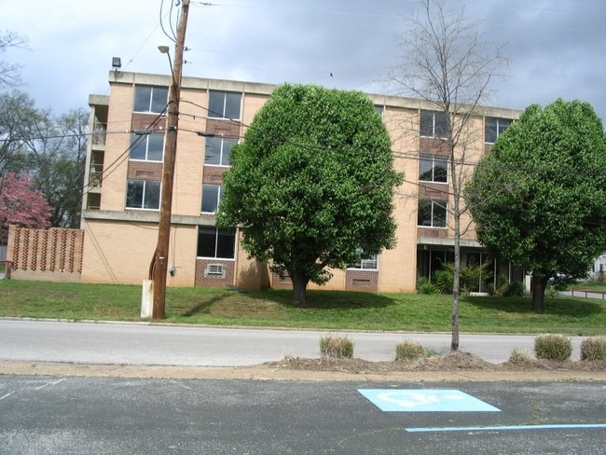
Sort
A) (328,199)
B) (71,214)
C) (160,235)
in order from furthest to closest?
(71,214) → (328,199) → (160,235)

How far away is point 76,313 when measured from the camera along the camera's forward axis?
17656mm

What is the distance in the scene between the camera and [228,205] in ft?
70.5

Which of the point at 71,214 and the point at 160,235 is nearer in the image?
the point at 160,235

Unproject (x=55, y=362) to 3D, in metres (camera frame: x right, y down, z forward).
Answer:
(-4.29, 2.33, 9.17)

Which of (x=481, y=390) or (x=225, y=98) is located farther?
(x=225, y=98)

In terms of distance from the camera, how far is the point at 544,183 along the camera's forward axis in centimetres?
2177

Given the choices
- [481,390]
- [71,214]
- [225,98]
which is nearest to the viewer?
[481,390]

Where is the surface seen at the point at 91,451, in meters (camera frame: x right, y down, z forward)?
(-1.81, 1.92, 4.53)

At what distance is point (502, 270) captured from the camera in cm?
3331

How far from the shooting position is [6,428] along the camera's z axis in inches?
198

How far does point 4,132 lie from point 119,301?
81.8ft

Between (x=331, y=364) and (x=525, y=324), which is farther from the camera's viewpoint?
(x=525, y=324)

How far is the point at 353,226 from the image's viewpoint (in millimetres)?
20312

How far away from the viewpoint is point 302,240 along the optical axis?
20.7 m

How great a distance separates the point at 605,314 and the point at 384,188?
12.4m

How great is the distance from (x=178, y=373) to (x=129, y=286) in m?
18.6

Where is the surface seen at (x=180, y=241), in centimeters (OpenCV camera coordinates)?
(-651, 72, 2812)

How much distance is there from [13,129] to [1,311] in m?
28.5

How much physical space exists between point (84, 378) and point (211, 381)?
1.78 m

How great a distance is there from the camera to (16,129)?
4119 cm

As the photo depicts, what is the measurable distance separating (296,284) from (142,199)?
478 inches

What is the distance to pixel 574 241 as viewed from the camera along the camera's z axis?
72.4 feet
